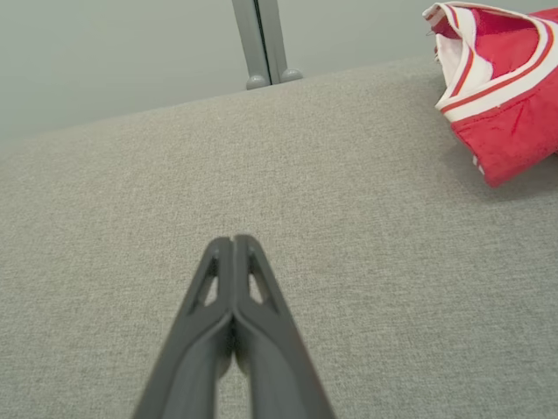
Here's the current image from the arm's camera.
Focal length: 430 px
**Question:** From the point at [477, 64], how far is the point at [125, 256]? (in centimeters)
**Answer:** I'd say 26.7 centimeters.

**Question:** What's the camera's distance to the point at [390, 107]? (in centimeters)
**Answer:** About 38.4 centimeters.

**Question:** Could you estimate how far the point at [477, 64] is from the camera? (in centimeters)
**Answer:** Its depth is about 30.0 centimeters.

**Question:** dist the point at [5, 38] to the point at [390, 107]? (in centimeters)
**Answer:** They're about 75.6 centimeters apart.

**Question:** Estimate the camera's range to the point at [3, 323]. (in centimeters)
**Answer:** The camera is 26.3 centimeters from the point at [3, 323].

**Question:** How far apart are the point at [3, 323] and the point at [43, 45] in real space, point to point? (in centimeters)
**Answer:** It's about 69.2 centimeters.

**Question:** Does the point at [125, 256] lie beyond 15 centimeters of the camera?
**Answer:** yes

